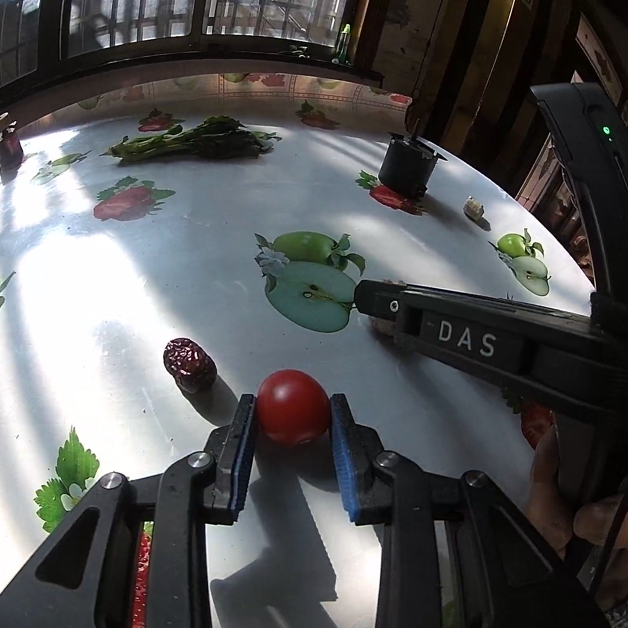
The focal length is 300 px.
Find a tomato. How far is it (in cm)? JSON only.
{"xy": [293, 406], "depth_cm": 10.5}
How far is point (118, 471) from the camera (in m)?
0.100
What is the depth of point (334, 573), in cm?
9.0
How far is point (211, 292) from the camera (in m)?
0.166
